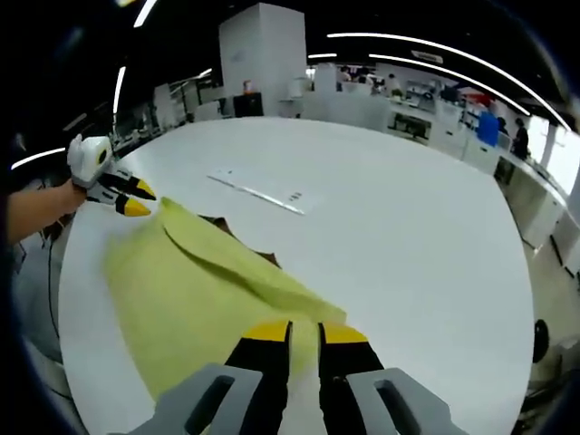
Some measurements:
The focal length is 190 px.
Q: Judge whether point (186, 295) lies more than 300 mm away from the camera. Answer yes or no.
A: No.
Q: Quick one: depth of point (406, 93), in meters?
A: 3.598 m, roughly.
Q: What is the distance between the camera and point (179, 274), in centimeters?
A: It's roughly 20.6 cm from the lens.
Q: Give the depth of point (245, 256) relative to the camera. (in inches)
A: About 8.5 in.
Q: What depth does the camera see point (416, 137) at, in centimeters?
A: 291.2 cm.
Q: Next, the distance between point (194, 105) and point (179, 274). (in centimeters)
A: Around 556.3 cm, point to point.
